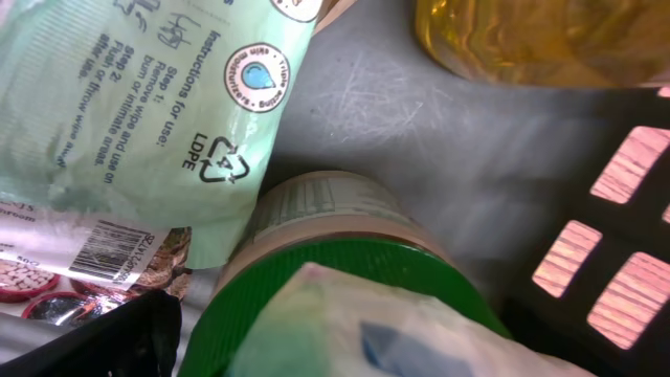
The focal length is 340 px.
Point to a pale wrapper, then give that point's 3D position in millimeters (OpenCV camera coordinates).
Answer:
[351,330], at (2, 21, 50)

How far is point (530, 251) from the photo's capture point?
0.428 ft

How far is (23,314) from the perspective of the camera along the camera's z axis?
0.340 feet

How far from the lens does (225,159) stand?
0.066 metres

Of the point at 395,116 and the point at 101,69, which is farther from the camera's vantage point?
the point at 395,116

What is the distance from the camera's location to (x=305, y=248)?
0.230 ft

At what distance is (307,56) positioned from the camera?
116 millimetres

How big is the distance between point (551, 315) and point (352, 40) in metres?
0.114

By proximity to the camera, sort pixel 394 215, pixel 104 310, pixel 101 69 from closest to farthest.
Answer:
pixel 101 69, pixel 394 215, pixel 104 310

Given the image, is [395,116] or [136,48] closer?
[136,48]

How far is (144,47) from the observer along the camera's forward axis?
0.061m

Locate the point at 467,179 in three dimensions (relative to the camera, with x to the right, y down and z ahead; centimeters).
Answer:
(5.1, -0.4, 13.2)

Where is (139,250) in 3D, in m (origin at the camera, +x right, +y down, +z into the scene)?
(-0.056, 0.018, 0.096)

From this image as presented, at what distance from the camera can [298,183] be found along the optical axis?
0.111 m

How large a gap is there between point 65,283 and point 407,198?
0.119 metres

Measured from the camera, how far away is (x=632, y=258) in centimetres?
9.8

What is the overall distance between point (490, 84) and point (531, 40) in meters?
0.054

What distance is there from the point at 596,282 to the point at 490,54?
3.06 inches
